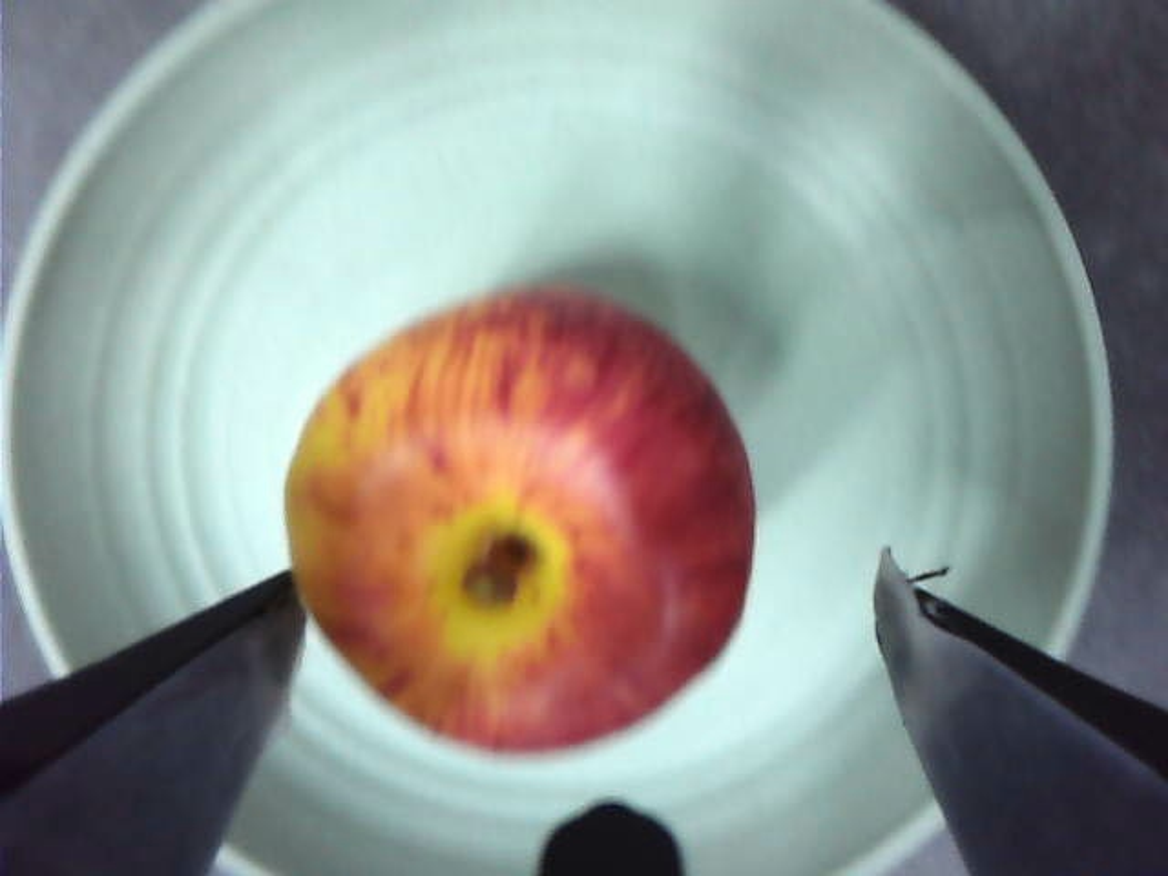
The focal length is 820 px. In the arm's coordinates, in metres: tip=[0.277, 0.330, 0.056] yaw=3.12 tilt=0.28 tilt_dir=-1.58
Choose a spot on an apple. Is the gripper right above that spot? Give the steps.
Apple: pixel (521, 497)
Spot straight below the gripper: (597, 594)
Gap right in the image ≈ -0.009 m
Gap up in the image ≈ 0.021 m
Image right, in the arm's axes = (cos(yaw), sin(yaw)) = (cos(3.12), sin(3.12)) = (-1.000, 0.022)
Image up, in the arm's axes = (-sin(yaw), cos(yaw)) = (-0.022, -1.000)
Move = gap right × image right + gap up × image up = -0.009 × (-1.000, 0.022) + 0.021 × (-0.022, -1.000) = (0.009, -0.021) m
New position = tip + move = (0.277, 0.330) + (0.009, -0.021) = (0.286, 0.309) m
Length of the move = √(0.009² + (-0.021)²) = 0.023 m
Lined up (within 0.02 m)? 0.023 ≥ 0.02, so no
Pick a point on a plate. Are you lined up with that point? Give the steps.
Plate: pixel (780, 174)
Spot straight below the gripper: (597, 594)
Gap right in the image ≈ 0.034 m
Gap up in the image ≈ 0.074 m
Image right, in the arm's axes = (cos(yaw), sin(yaw)) = (cos(3.12), sin(3.12)) = (-1.000, 0.022)
Image up, in the arm's axes = (-sin(yaw), cos(yaw)) = (-0.022, -1.000)
Move = gap right × image right + gap up × image up = 0.034 × (-1.000, 0.022) + 0.074 × (-0.022, -1.000) = (-0.036, -0.073) m
New position = tip + move = (0.277, 0.330) + (-0.036, -0.073) = (0.241, 0.257) m
Length of the move = √((-0.036)² + (-0.073)²) = 0.081 m
Lined up (within 0.02 m)? 0.081 ≥ 0.02, so no
